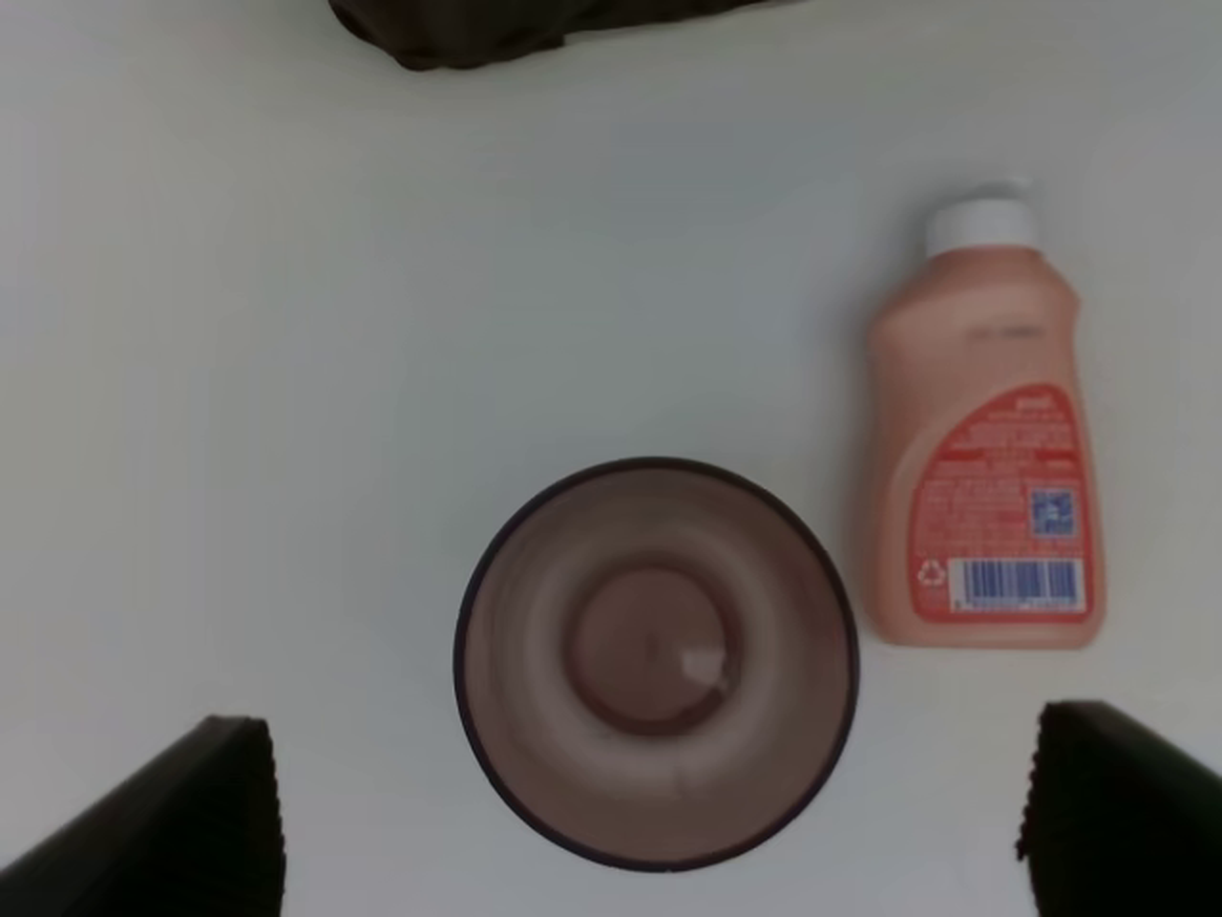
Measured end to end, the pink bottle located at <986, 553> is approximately 10.7cm.
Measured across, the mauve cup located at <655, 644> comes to 6.8cm.
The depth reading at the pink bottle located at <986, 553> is 26.3cm.
